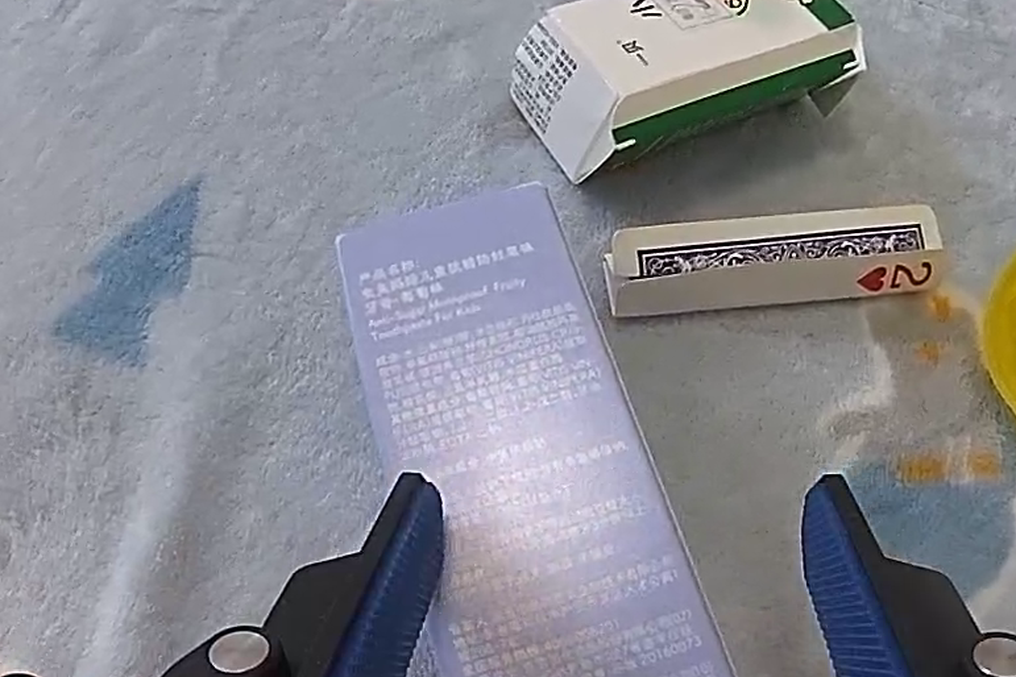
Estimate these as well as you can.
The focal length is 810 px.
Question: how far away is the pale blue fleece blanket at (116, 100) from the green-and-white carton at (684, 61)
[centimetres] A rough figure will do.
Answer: 16 centimetres.

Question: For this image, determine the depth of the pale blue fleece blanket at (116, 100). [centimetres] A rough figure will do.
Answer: 20 centimetres.

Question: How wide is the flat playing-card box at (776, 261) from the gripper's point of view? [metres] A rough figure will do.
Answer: 0.02 metres.

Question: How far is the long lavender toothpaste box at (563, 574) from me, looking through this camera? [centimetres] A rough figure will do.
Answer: 12 centimetres.

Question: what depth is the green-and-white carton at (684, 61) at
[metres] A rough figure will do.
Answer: 0.19 metres.

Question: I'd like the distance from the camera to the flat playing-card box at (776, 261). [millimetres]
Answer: 181 millimetres.

